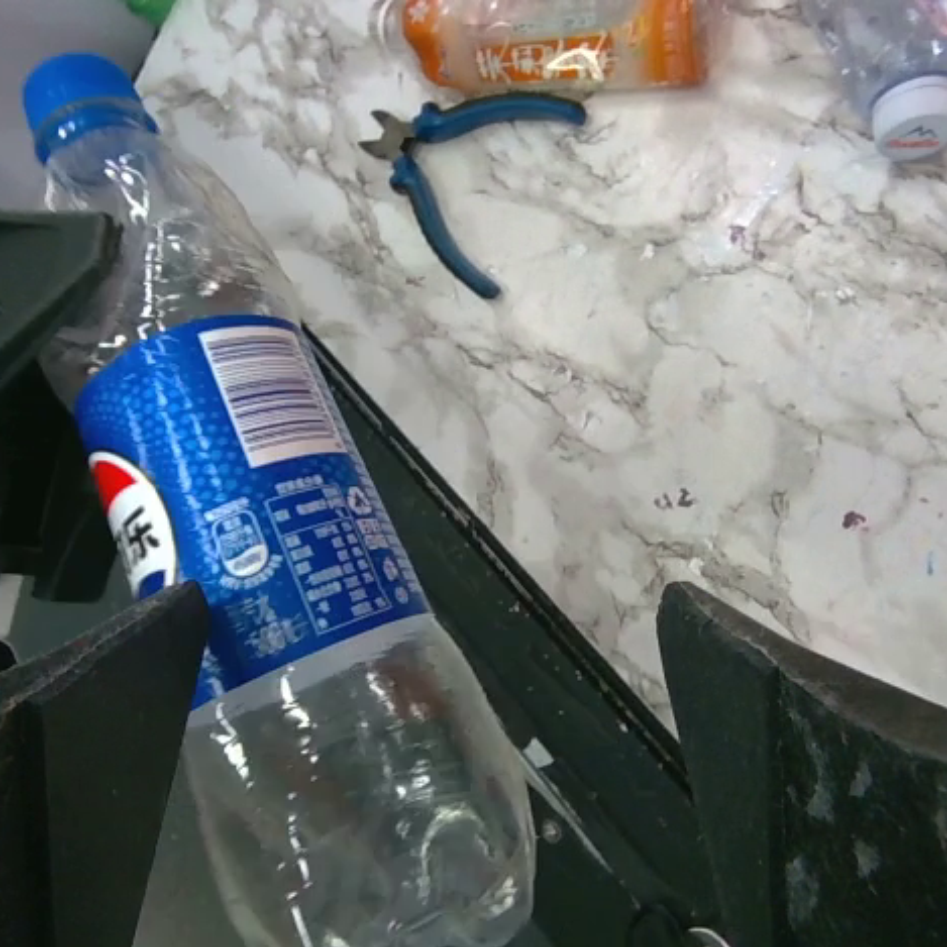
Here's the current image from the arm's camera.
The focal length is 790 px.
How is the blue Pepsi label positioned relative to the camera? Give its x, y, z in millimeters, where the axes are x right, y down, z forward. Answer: (-46, -2, 161)
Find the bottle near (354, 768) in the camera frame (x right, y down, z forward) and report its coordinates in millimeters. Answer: (-21, 54, 153)
